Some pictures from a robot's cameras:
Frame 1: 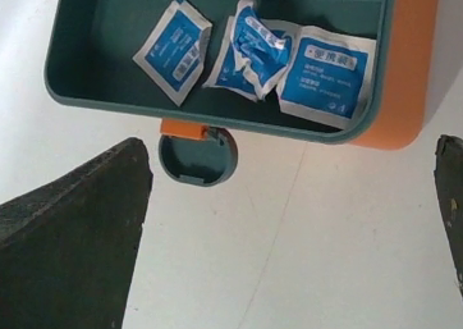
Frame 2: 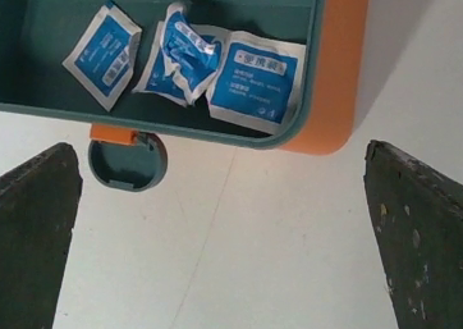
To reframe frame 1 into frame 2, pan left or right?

right

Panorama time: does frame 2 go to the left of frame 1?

no

